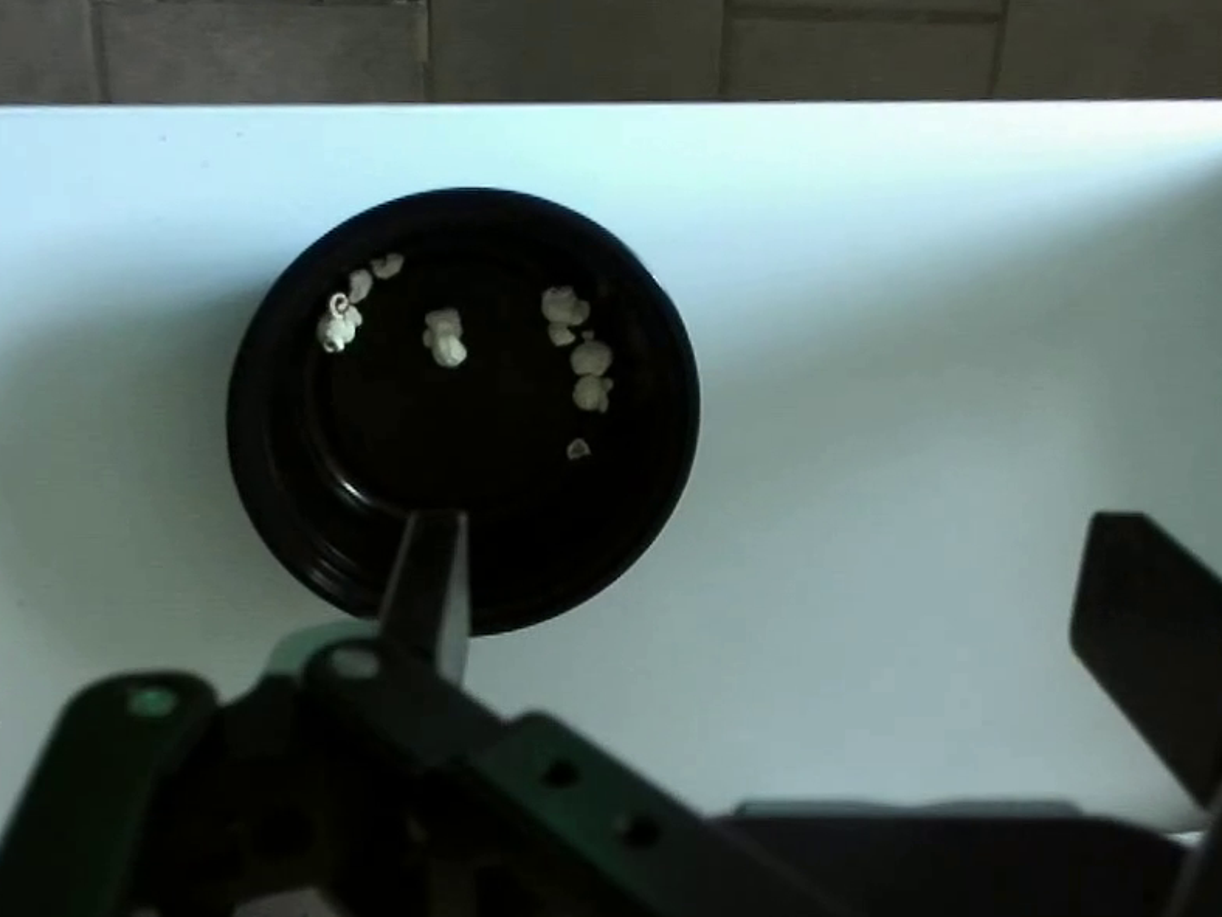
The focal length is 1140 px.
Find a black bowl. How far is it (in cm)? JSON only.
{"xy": [379, 436], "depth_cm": 47.8}
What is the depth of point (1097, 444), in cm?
54.7
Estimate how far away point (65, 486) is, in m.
0.466
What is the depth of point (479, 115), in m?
0.443
